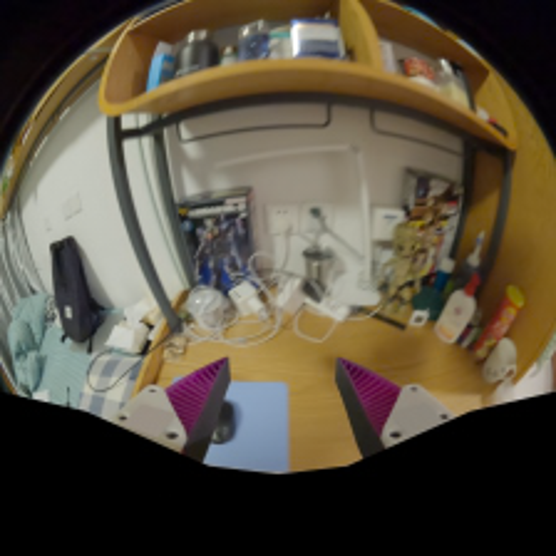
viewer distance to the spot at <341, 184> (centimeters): 51.4
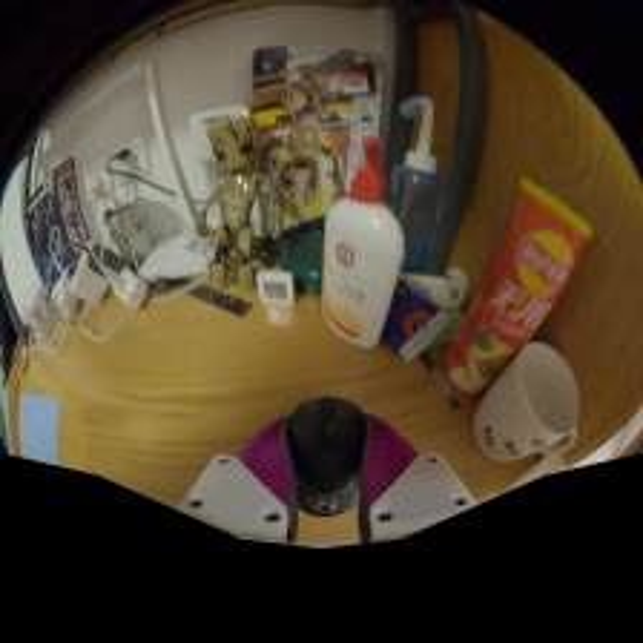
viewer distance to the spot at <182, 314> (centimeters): 30.0
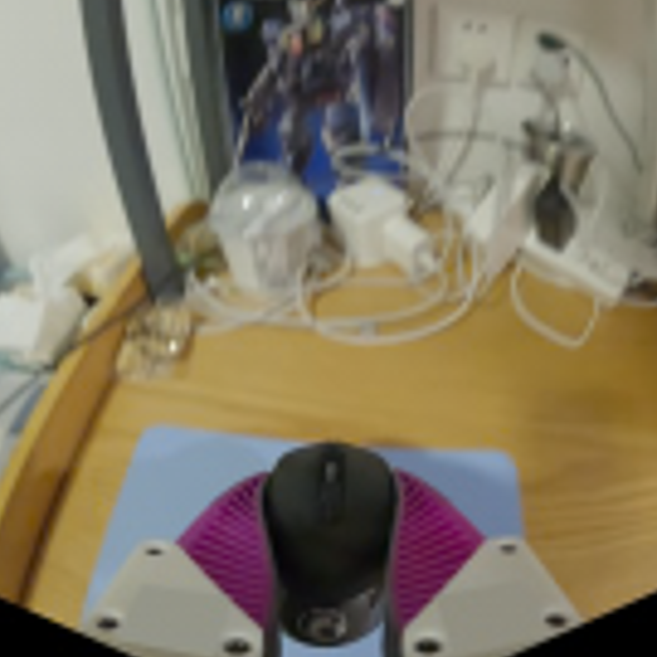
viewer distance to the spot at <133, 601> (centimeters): 7.5
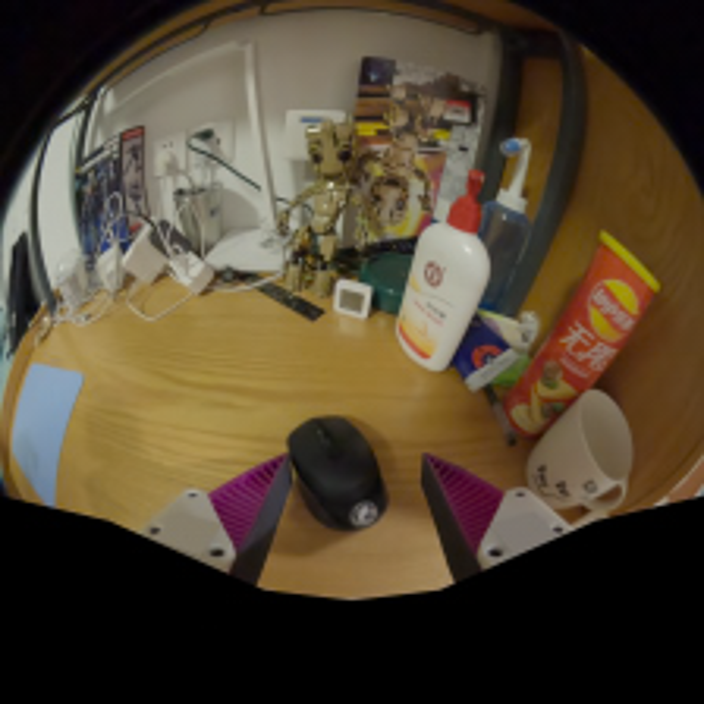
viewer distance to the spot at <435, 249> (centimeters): 21.6
